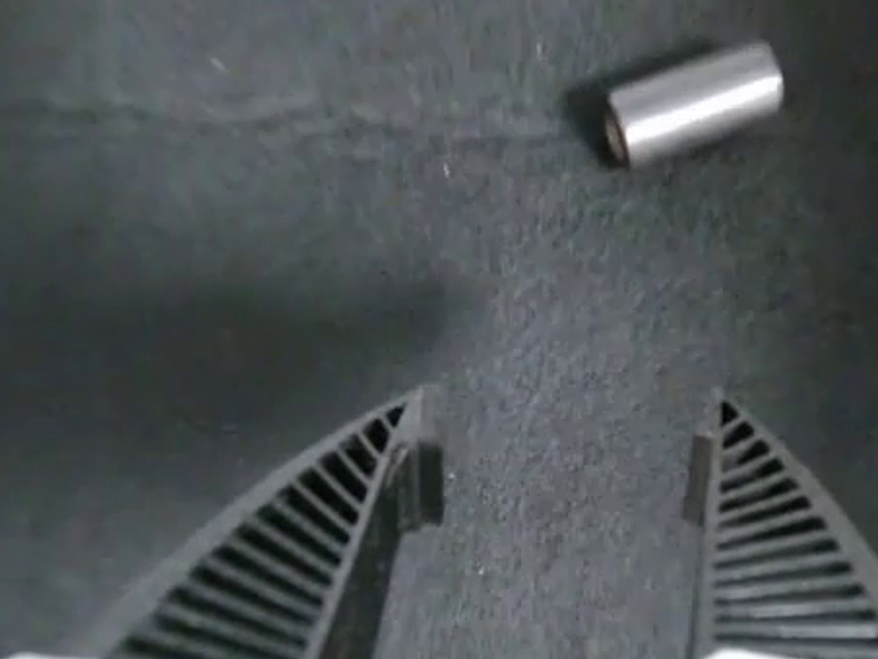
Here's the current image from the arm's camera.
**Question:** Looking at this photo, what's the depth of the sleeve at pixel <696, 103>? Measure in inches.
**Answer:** The camera is 7.1 in from the sleeve at pixel <696, 103>.

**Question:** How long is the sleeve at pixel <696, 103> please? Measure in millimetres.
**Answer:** Estimated 38 mm.

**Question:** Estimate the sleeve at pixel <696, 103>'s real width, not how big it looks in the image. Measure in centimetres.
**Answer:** Maybe 1.7 cm.

